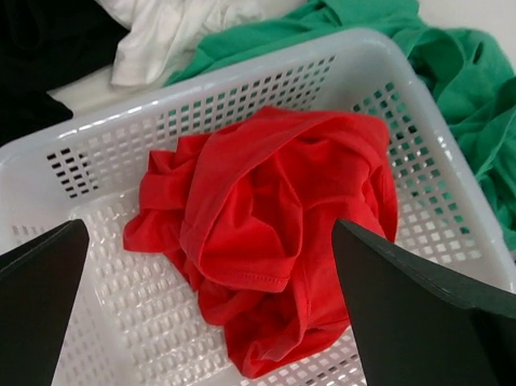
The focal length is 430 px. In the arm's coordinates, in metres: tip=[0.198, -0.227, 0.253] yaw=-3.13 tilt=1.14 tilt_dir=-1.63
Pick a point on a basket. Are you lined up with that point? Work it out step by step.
Basket: pixel (426, 185)
Spot straight below the gripper: (172, 263)
Error right in the picture ≈ 0.213 m
Error up in the picture ≈ 0.064 m
Picture right, in the arm's axes = (cos(yaw), sin(yaw)) = (cos(-3.13), sin(-3.13)) = (-1.000, -0.012)
Picture up, in the arm's axes = (-sin(yaw), cos(yaw)) = (0.012, -1.000)
Move = error right * picture right + error up * picture up = 0.213 * (-1.000, -0.012) + 0.064 * (0.012, -1.000) = (-0.212, -0.067) m
Target = tip + move = (0.198, -0.227) + (-0.212, -0.067) = (-0.014, -0.294) m
Distance to move = sqrt((-0.212)^2 + (-0.067)^2) = 0.222 m
Lined up (within 0.02 m)? 0.222 >= 0.02, so no
